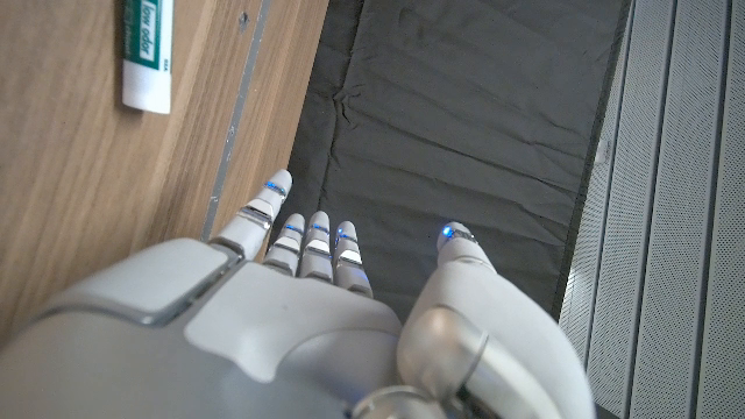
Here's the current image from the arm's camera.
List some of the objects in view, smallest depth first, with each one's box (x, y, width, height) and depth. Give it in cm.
- white and green marker: [122, 0, 51, 114], 11.4 cm
- black fabric sheet: [278, 0, 349, 320], 68.7 cm
- perforated metal panel: [588, 0, 86, 417], 126.6 cm
- perforated metal panel: [560, 19, 72, 343], 146.6 cm

